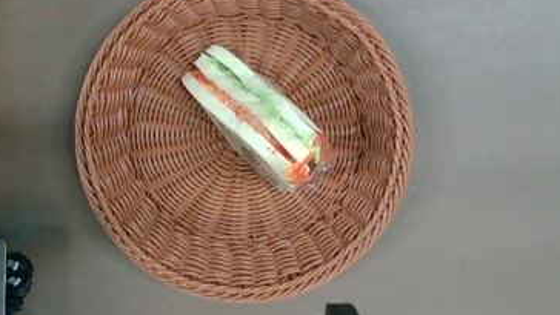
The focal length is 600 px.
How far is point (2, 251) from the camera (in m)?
0.524
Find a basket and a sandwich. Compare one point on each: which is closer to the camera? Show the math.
Basket: pixel (128, 177), depth ≈ 55.7 cm
Sandwich: pixel (259, 116), depth ≈ 46.8 cm
Depths: 46.8 < 55.7
Closer to the camera: sandwich
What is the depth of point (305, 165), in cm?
44.7
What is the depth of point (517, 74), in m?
0.561
